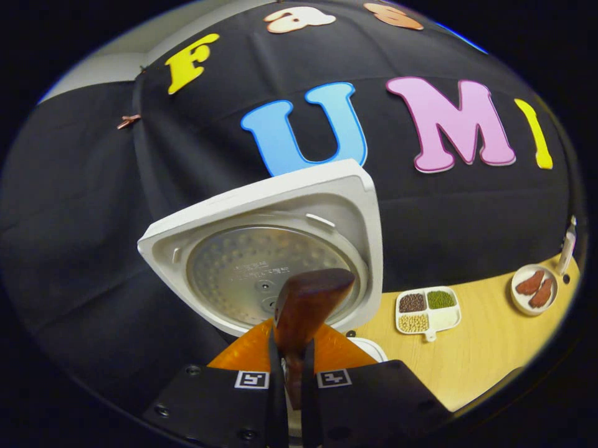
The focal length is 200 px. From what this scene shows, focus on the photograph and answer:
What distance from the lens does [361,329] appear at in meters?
0.396

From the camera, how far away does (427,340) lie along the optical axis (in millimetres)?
285

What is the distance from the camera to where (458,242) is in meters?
0.449

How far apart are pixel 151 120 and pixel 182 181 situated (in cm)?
41.4

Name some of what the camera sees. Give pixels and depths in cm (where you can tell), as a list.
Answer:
- lid (263,249): 16.6 cm
- small bottle (567,246)
- spoon (306,308): 7.9 cm

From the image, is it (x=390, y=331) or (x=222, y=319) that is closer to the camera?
(x=222, y=319)

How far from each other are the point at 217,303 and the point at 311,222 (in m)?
0.164

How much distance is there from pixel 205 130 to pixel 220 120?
72mm

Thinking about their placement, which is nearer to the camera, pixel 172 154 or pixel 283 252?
pixel 283 252

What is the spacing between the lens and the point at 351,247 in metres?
0.159

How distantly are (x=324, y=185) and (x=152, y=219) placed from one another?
0.954 meters

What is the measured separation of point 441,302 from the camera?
14.19 inches

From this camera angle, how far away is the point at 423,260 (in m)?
0.504

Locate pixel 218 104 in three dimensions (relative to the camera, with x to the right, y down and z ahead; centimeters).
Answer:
(-27.2, -48.1, 54.1)

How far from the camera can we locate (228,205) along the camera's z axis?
5.57 inches

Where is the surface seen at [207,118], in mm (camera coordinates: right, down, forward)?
(-321, -433, 568)

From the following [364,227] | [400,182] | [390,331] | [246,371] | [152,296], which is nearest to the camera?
[246,371]

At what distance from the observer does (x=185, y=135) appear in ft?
1.992
